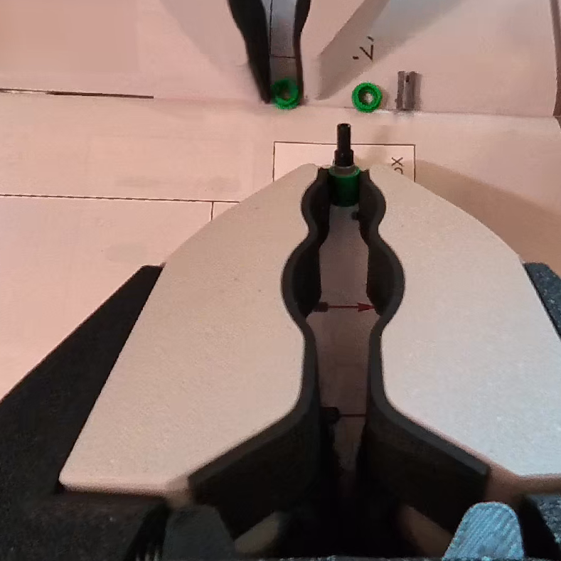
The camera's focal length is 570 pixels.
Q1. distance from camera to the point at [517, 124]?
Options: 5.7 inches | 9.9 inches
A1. 5.7 inches

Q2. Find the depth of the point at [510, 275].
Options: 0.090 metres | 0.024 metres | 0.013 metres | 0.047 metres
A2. 0.090 metres

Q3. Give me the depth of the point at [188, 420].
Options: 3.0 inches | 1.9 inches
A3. 3.0 inches

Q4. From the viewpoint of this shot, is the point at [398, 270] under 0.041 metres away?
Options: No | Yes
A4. No

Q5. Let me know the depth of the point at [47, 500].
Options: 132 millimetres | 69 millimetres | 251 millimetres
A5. 69 millimetres

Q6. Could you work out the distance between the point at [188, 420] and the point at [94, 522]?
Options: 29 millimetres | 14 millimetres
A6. 14 millimetres

